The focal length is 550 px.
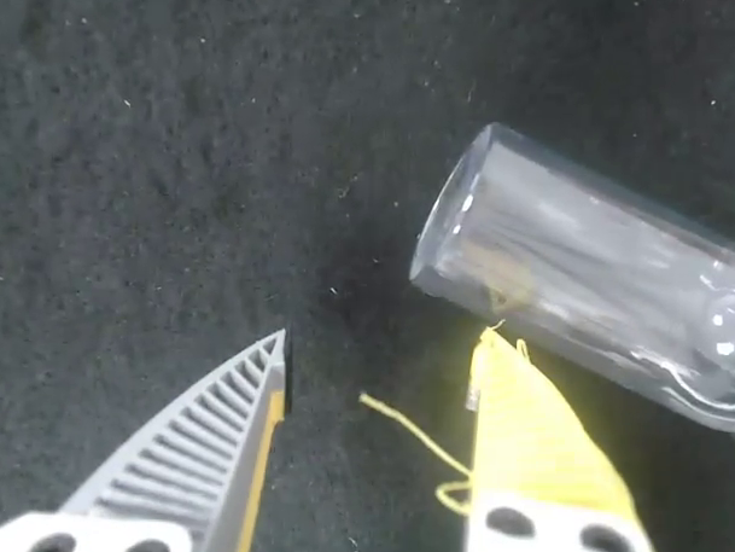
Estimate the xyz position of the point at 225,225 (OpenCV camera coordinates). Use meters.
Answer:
(-0.041, -0.014, 0.155)

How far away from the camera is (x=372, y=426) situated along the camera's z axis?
0.156 meters

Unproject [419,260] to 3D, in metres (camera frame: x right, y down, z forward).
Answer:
(0.014, -0.004, 0.147)

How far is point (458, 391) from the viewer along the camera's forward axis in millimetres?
156

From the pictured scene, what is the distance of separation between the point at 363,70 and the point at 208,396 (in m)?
0.100

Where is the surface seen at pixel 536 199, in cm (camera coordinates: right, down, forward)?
(4.0, -1.8, 13.2)

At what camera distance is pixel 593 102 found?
0.513ft

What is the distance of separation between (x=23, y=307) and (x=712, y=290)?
0.594 feet

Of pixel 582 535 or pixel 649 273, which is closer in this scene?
pixel 582 535

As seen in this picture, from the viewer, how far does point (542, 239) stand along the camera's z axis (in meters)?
0.132

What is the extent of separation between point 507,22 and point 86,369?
0.154 metres

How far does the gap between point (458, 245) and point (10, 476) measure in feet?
0.467

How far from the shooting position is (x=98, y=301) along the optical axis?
0.155 m

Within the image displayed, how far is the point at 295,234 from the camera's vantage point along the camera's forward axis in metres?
0.156

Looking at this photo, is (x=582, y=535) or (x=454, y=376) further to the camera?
(x=454, y=376)

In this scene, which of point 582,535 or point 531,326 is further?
point 531,326

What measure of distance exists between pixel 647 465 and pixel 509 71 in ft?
0.384

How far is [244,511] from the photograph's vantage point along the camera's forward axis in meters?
0.093

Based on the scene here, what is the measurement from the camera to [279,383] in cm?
11.8

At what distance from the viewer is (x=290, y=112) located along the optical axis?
15.5 centimetres

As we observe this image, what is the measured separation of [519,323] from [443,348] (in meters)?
0.028
